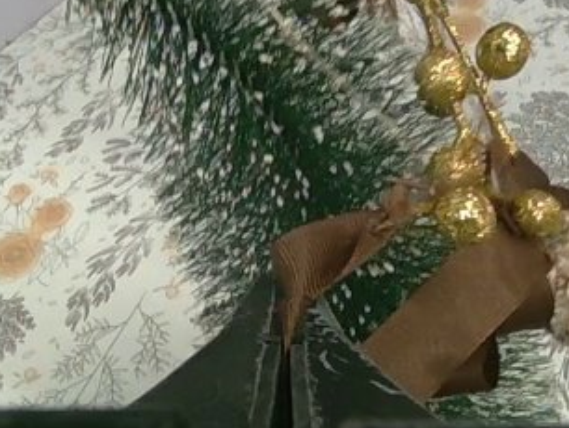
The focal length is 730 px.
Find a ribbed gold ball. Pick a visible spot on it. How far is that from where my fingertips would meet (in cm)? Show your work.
Where the fingertips would meet: pixel (285, 296), depth ≈ 14.9 cm
Ribbed gold ball: pixel (538, 213), depth ≈ 16.6 cm
Forward = object depth − fingertip depth = 16.6 − 14.9 = 1.7 cm
Right of the fingertips ≈ 5.8 cm
Down from the fingertips ≈ -1.7 cm
Distance = √(forward² + right² + down²) = √(1.7² + 5.8² + (-1.7)²) = 6.3 cm
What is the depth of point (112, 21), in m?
0.164
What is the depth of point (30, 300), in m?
0.515
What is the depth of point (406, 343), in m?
0.143
